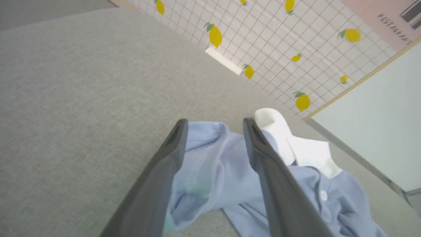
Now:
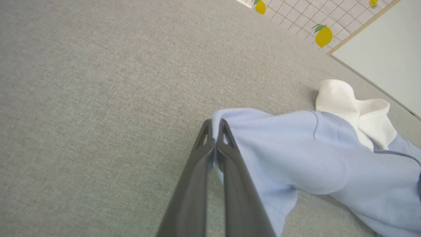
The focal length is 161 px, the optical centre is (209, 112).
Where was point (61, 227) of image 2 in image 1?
out of view
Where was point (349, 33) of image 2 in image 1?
[325, 102]
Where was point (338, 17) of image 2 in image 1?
[314, 88]
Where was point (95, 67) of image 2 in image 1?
[88, 111]
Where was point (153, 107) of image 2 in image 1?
[133, 155]
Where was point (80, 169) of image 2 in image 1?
[44, 210]
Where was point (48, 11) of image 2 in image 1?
[60, 55]
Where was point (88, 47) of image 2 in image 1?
[87, 92]
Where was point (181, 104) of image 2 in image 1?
hidden
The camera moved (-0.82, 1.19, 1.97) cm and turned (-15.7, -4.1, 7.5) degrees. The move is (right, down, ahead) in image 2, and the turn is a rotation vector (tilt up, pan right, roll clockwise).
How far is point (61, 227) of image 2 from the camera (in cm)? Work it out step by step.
In image 1: out of view, so can't triangulate
Estimated depth ≈ 10.9 cm
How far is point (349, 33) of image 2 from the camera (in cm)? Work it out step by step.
In image 1: (325, 102)
Lens distortion: too large to triangulate
Estimated depth ≈ 68.2 cm
